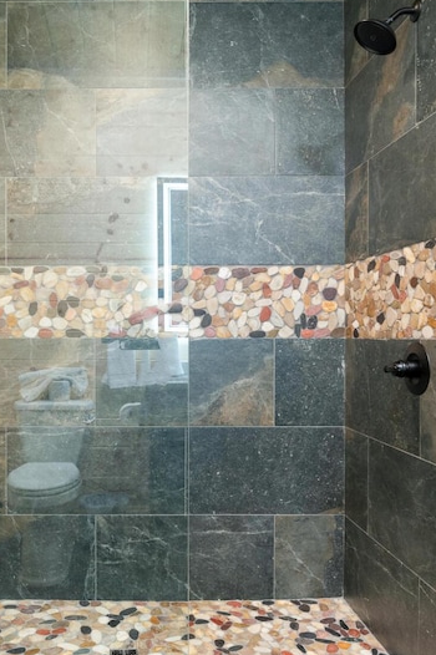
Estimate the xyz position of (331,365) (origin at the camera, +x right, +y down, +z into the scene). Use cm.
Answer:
(43, 15, 231)

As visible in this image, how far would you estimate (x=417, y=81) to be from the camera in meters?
1.76

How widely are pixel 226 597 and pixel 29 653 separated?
1.19 metres

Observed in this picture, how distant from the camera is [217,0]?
2246mm

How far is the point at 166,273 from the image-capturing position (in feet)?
4.15

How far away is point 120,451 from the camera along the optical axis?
49.0 inches

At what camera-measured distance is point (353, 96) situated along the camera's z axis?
2228mm

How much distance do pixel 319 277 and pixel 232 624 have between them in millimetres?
1312

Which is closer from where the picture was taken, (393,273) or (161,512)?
(161,512)

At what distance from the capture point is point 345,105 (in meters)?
2.30

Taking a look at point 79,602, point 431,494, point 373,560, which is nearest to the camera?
point 79,602

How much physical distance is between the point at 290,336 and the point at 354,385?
29cm

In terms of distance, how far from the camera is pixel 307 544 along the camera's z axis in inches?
90.0

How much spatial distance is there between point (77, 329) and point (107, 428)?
0.23 m

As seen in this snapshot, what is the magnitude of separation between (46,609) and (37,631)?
0.05 metres

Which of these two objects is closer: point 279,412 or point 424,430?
point 424,430

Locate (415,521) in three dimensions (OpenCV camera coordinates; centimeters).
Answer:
(56, 56, 175)

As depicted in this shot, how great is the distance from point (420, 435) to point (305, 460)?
24.8 inches

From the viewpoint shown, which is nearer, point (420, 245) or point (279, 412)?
point (420, 245)

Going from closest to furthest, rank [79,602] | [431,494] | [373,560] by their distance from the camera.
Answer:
1. [79,602]
2. [431,494]
3. [373,560]

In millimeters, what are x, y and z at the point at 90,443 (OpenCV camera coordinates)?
(-283, 255, 1235)

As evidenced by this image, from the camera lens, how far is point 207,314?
2239 millimetres

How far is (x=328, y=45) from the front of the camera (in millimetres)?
2300
